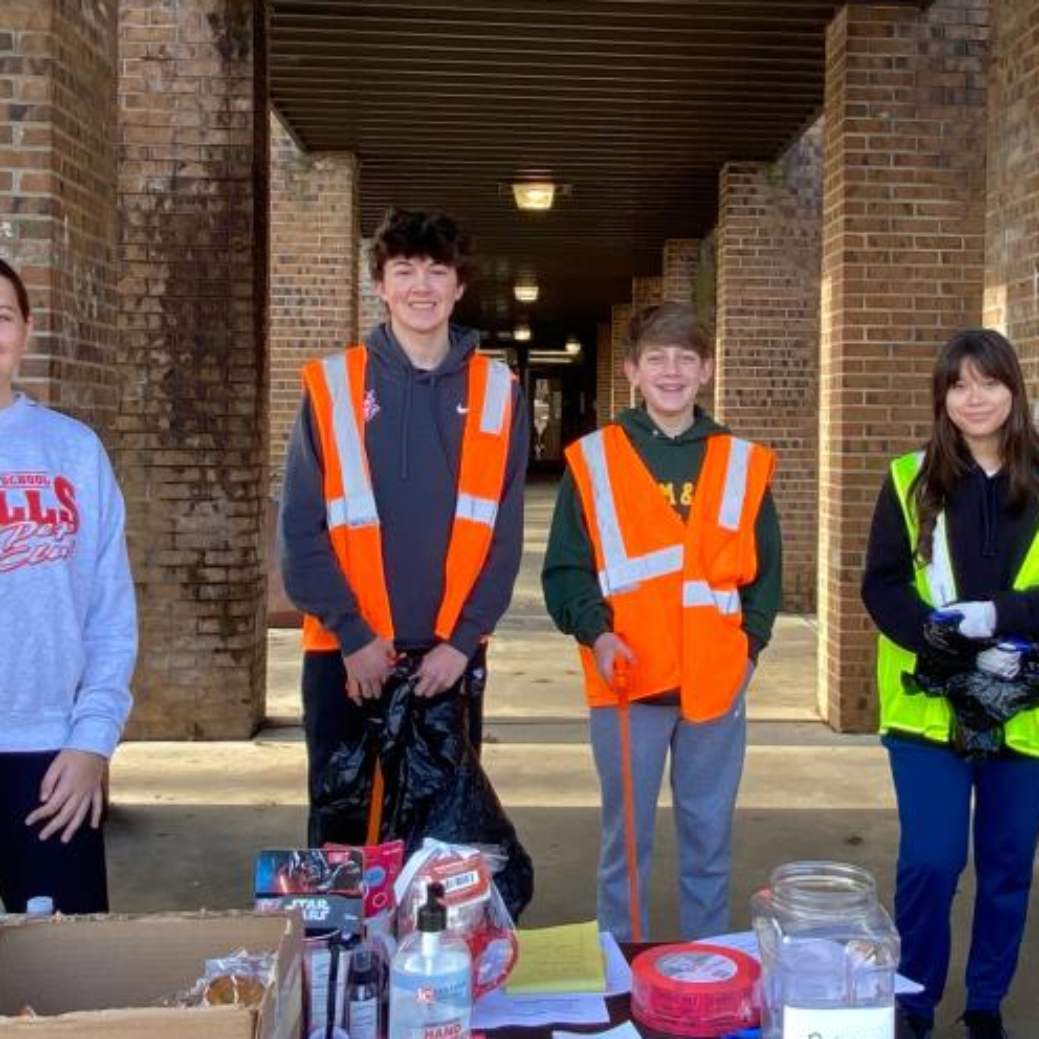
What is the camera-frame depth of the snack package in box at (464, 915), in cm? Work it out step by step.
Edges: (476, 845), (476, 998)
Actual size across the line of sight ≈ 23.2 cm
Size in the image = 998 - 845 = 153 px
Focal length ≈ 1350 px
Distance from the camera = focal length · actual size / size in the image = 1350 · 23.2 / 153 = 204.7 cm
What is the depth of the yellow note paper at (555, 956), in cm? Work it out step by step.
Edges: (505, 980), (605, 980)
Actual size across the line of sight ≈ 16.4 cm
Size in the image = 605 - 505 = 100 px
Distance from the camera = focal length · actual size / size in the image = 1350 · 16.4 / 100 = 221.4 cm
